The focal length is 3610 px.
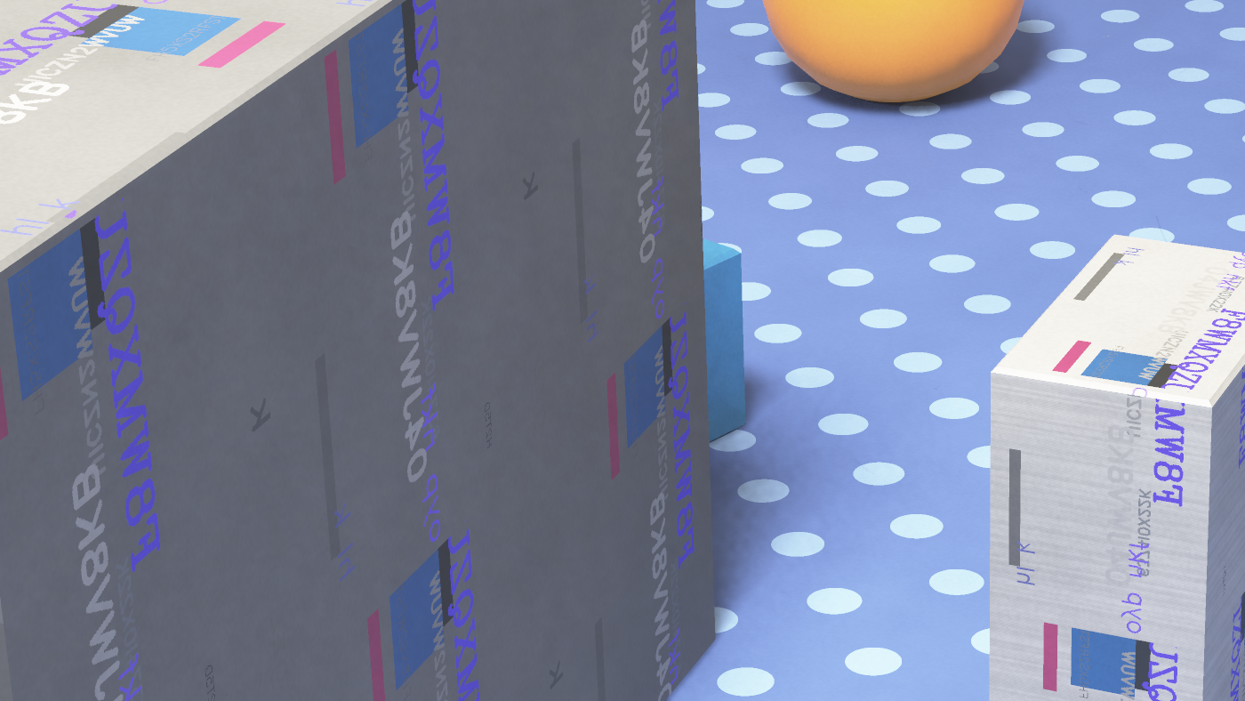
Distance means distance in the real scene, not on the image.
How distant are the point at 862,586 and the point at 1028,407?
0.098 meters

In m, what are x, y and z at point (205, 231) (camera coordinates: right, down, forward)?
(-0.054, -0.015, 0.471)

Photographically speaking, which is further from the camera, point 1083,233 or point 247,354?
point 1083,233

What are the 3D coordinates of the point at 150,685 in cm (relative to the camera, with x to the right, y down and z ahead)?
(-6.2, 4.4, 47.4)

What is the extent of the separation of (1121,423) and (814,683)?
9.2cm

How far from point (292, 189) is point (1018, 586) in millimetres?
176

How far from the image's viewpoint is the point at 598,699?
619 millimetres

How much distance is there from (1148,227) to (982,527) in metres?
0.157

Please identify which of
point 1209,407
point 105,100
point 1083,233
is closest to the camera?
point 105,100

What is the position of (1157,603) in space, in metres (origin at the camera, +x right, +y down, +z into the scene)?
(0.089, 0.042, 0.602)

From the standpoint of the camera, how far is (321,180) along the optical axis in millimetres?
499

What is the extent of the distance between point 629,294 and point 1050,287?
0.739 feet

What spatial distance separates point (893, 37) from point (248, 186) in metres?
0.429

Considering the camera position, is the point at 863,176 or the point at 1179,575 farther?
the point at 863,176

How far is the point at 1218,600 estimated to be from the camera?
0.605 metres

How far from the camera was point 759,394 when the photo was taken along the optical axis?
2.515 feet

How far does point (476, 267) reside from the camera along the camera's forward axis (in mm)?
550

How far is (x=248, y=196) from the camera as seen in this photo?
1.576 ft

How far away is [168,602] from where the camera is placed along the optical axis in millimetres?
475

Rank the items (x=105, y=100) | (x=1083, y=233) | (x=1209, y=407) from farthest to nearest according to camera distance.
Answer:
(x=1083, y=233) > (x=1209, y=407) > (x=105, y=100)

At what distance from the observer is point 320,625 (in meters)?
0.517

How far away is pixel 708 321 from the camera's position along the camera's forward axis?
0.733 metres
